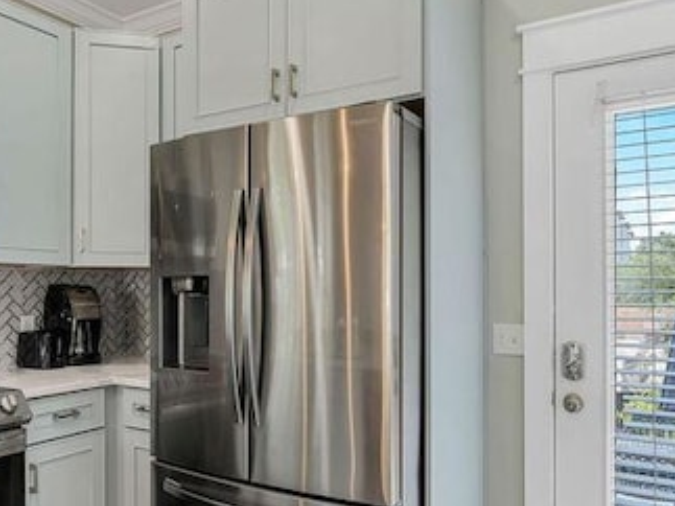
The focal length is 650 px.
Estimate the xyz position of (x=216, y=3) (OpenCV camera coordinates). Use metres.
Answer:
(-0.47, -0.94, 2.51)

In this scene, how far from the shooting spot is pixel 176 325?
7.65 feet

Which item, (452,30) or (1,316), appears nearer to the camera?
(452,30)

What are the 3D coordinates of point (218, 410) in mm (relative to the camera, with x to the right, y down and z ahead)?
(-407, 536, 2141)

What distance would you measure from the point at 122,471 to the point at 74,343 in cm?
75

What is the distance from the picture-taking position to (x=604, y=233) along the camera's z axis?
2447 millimetres

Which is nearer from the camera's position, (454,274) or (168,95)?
(454,274)

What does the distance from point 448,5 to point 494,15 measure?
19.8 inches

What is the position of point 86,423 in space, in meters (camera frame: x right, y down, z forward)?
(-1.07, 0.72, 2.62)

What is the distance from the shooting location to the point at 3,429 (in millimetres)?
2226

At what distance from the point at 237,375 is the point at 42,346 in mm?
1427

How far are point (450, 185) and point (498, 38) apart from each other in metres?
0.78

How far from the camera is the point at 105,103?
9.95ft

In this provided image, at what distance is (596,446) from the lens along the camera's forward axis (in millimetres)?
2417

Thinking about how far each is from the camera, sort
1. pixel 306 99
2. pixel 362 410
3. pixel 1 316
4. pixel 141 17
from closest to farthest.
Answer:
pixel 362 410 < pixel 306 99 < pixel 1 316 < pixel 141 17

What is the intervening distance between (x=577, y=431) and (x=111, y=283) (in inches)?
96.7

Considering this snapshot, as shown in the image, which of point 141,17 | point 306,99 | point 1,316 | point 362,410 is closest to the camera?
point 362,410

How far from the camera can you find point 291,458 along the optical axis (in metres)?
2.00

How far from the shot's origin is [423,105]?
2.15m

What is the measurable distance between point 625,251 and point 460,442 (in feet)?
2.93

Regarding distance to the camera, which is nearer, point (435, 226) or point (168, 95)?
point (435, 226)

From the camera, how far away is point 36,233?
9.06 feet

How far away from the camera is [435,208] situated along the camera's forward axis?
2121 millimetres
